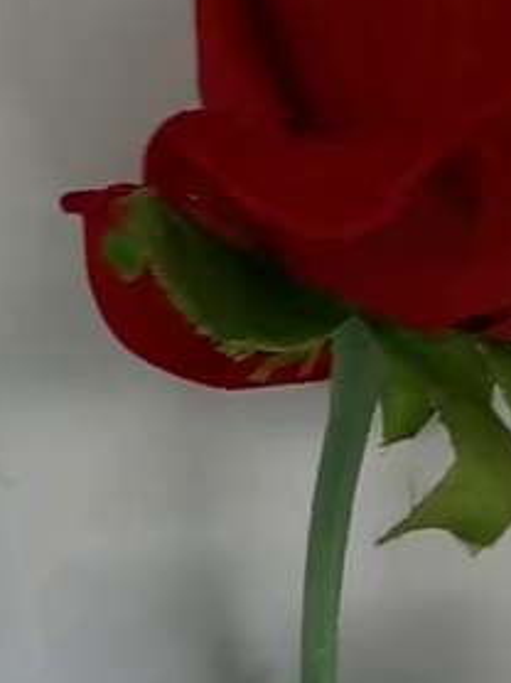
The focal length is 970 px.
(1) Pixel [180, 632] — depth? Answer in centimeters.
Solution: The camera is 15.6 cm from pixel [180, 632].
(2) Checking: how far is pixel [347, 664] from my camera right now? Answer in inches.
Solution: Roughly 6.2 in.
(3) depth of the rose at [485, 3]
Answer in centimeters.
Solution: Depth: 6.7 cm.
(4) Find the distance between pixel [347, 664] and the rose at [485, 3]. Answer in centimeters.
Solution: 11.7 cm
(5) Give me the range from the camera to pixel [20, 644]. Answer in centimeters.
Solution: Somewhere near 15.7 cm.
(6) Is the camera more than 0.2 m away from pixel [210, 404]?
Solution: nope
